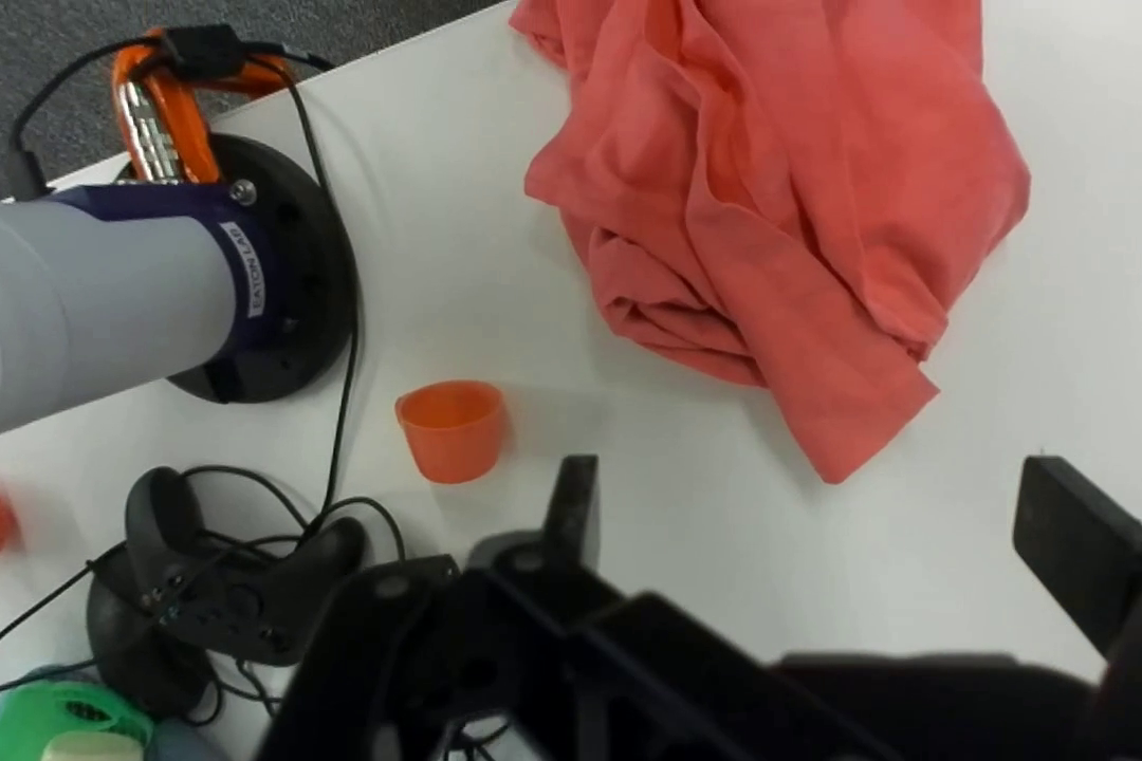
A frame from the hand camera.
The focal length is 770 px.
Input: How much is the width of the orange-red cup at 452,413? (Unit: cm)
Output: About 5.4 cm.
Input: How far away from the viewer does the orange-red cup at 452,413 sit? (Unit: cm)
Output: About 45.8 cm.
